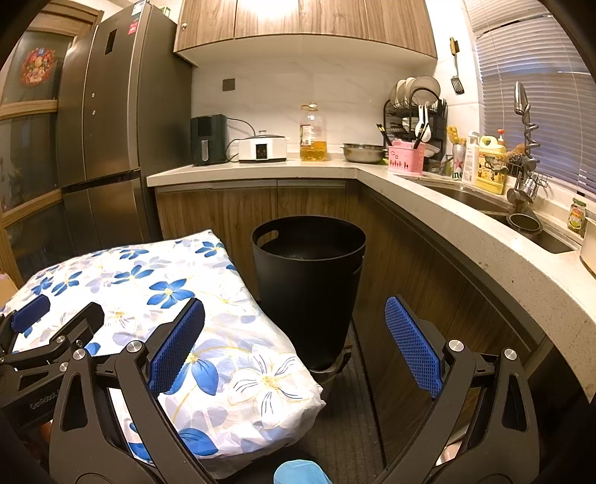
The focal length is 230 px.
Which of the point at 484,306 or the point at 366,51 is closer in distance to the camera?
the point at 484,306

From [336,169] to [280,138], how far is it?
41.9cm

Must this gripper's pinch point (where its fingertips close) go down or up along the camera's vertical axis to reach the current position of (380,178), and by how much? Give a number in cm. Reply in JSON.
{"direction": "up", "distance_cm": 21.1}

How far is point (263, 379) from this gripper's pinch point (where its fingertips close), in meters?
0.167

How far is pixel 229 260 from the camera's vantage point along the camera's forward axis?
52.3cm

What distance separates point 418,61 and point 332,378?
5.642 feet

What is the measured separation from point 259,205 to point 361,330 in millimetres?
713

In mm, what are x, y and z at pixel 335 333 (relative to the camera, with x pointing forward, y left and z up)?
(443, -84, -204)

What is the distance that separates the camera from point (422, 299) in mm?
424

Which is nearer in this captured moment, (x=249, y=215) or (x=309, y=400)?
(x=309, y=400)

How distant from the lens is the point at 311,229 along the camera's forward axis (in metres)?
0.552

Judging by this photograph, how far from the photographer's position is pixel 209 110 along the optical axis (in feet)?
4.236

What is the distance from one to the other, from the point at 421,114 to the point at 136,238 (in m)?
1.533

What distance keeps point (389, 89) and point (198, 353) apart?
171.7cm

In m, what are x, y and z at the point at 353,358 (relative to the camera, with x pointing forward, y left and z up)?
(0.923, -0.273, -0.564)

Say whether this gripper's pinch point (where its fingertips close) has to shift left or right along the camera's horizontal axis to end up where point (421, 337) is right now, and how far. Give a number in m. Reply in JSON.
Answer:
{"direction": "right", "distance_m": 0.048}

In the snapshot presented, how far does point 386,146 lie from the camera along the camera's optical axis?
4.513 ft

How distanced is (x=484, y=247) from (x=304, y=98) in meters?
1.421

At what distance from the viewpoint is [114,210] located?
33.29 inches

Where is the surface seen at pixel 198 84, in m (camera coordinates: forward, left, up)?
(1.212, 0.670, 1.063)

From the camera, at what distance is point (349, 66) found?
118.2 cm

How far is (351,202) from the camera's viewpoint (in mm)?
982

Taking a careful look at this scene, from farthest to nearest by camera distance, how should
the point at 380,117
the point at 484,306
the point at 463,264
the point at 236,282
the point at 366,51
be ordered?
the point at 380,117 > the point at 366,51 > the point at 236,282 > the point at 463,264 > the point at 484,306

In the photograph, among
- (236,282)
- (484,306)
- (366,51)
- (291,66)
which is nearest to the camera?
(484,306)

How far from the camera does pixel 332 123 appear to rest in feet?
4.428

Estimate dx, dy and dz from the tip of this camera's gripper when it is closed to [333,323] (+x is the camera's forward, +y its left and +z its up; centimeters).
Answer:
(29.1, -7.4, -13.3)

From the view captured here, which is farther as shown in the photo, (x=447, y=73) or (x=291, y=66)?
(x=291, y=66)
